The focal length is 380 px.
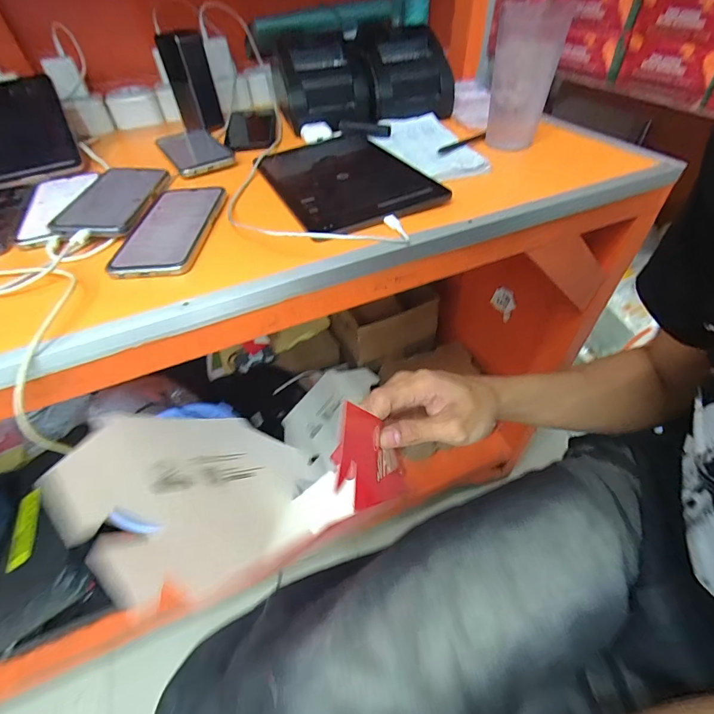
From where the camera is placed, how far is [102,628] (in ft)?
2.431

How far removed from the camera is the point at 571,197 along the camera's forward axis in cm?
42.1

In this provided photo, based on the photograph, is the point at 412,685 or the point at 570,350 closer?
the point at 412,685

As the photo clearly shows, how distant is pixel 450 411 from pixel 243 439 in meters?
0.257

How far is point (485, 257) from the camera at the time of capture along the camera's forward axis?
1.378 feet

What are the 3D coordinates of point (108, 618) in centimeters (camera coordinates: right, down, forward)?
(-48.4, 51.0, 74.7)

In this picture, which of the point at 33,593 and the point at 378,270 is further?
the point at 33,593

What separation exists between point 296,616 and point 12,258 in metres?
0.458

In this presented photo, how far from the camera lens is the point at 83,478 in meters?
0.255

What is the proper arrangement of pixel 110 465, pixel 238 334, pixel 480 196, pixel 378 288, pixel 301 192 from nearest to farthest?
pixel 110 465, pixel 238 334, pixel 378 288, pixel 301 192, pixel 480 196

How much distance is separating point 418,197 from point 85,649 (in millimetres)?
980

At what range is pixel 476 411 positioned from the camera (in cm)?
30.7

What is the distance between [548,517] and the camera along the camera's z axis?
0.307 metres

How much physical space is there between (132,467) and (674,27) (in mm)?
1074

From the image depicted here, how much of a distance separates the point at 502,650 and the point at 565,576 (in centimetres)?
7.5

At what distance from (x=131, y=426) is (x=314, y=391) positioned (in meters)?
0.614

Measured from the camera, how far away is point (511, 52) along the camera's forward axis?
1.583 feet

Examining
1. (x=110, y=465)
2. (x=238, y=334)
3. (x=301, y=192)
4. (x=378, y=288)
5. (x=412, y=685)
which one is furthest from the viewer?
(x=301, y=192)

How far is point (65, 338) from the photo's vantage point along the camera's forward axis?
302mm

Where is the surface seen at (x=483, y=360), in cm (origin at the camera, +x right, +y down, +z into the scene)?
(35.3, 0.9, 106.6)

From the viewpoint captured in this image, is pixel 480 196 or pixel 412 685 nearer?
pixel 412 685

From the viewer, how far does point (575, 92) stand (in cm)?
80.6

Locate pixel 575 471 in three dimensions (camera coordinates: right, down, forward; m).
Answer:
(0.207, 0.109, 0.362)
